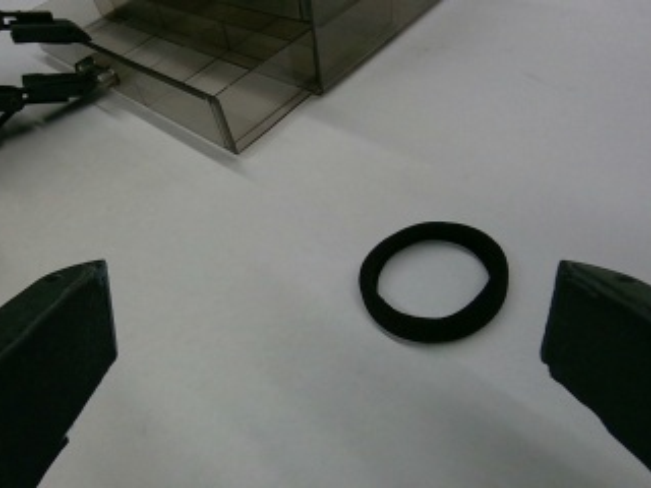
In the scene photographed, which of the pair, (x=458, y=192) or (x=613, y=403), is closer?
(x=613, y=403)

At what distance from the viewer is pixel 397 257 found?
0.162 metres

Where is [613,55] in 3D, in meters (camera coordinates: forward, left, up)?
(0.221, -0.135, 0.089)

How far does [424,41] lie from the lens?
252 mm

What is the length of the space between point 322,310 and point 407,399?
0.131 ft

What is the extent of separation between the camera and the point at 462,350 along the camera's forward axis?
0.137 metres

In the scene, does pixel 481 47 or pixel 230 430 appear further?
pixel 481 47

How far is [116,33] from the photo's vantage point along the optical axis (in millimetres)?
316

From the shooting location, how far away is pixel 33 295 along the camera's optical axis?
0.068 metres

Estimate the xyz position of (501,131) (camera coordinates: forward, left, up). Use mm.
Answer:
(197, -75, 49)

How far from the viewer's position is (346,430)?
0.414 feet

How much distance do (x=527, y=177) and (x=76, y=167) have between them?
0.702 feet

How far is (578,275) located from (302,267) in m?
0.097

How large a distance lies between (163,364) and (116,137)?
146 millimetres

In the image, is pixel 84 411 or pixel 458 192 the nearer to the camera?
pixel 84 411

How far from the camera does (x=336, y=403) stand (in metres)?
0.131

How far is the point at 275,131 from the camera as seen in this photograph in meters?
0.218

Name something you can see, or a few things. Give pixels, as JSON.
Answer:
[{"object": "ring", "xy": [434, 281]}]
